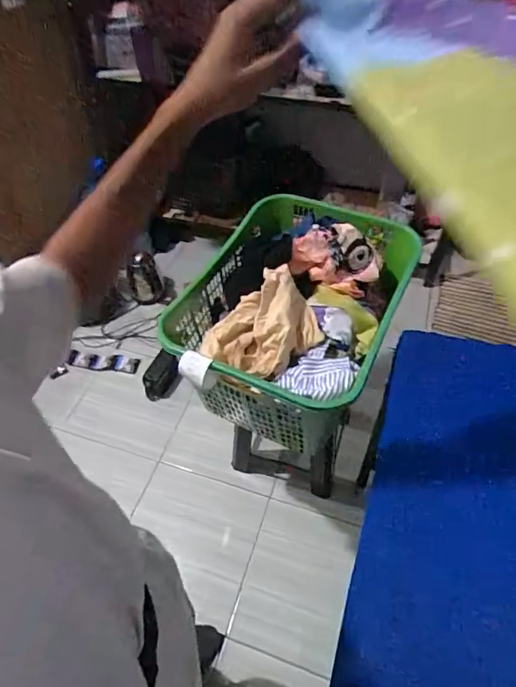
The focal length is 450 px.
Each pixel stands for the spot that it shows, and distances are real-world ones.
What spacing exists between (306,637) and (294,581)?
0.465 feet

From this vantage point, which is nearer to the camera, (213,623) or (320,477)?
(213,623)

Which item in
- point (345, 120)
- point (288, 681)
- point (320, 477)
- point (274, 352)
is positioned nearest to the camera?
point (274, 352)

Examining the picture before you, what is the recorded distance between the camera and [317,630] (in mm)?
1221

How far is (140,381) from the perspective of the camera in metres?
1.755

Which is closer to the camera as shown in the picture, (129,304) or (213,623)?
(213,623)

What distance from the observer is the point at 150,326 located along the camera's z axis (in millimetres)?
1901

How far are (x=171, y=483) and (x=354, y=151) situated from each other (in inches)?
45.81

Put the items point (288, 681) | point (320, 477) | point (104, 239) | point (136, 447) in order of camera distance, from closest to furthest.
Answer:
point (288, 681)
point (320, 477)
point (136, 447)
point (104, 239)

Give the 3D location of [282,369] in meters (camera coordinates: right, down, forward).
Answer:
(0.050, 0.053, 0.915)

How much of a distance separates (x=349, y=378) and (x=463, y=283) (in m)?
1.308

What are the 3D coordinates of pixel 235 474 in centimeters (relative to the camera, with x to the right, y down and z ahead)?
(-7.6, 43.7, 150.7)

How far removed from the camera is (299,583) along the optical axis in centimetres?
130.3

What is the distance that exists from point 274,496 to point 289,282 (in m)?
0.796

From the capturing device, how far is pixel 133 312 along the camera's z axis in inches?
77.16

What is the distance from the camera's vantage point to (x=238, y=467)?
4.945 feet

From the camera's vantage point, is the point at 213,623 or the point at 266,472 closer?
the point at 213,623

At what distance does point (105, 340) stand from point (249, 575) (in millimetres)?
1082

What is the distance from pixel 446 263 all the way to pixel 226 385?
1387mm

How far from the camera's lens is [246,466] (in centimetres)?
150.4

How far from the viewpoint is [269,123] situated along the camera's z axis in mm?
1101

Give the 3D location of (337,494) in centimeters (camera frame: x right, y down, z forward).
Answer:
(24.7, 46.8, 139.9)

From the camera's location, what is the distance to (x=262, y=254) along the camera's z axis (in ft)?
3.767
